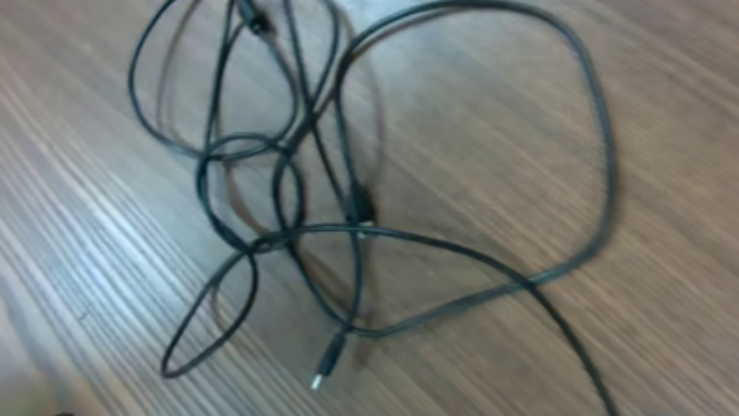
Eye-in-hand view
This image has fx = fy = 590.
I want to know how far the point at 64,304 is from the camera.
Answer: 14.7 inches
How far is the point at 58,201 from me, looking through this camera?
Answer: 14.9 inches
Give me the range from the camera to the point at 243,217.
Answer: 12.8 inches
What distance is there between the point at 58,201 and the point at 273,207?
Answer: 6.3 inches
How much distance lies between the point at 243,217 and the point at 533,129, point to point?
Answer: 6.3 inches
